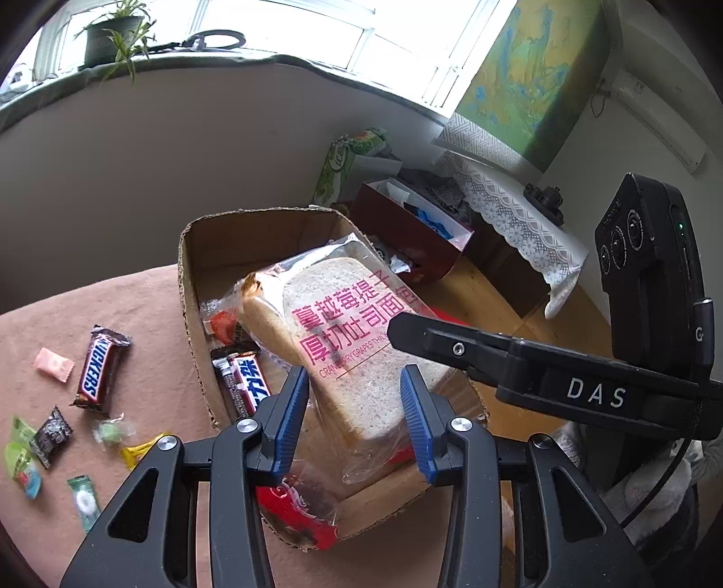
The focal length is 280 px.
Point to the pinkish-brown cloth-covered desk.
[150, 308]
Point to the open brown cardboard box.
[235, 222]
